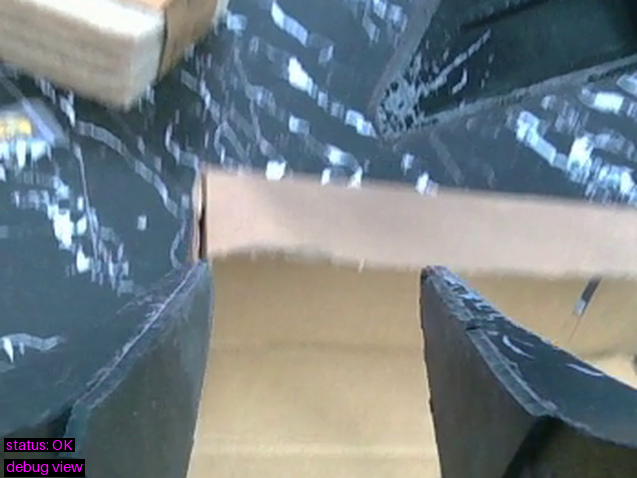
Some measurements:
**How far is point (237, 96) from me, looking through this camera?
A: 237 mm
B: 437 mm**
B

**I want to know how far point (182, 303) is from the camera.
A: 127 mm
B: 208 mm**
A

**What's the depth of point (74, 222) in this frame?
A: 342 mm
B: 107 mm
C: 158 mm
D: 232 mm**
A

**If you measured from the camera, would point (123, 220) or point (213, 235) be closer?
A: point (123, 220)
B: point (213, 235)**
B

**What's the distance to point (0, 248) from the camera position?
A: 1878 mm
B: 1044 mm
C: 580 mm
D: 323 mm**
D

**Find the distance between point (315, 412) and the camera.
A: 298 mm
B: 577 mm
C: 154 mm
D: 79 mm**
A

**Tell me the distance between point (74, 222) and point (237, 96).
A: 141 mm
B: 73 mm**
A

